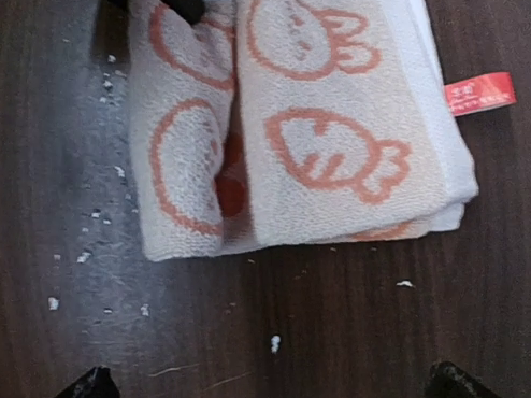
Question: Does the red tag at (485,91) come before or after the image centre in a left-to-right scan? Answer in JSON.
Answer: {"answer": "after"}

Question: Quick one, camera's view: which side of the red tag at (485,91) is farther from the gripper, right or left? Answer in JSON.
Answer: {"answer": "right"}

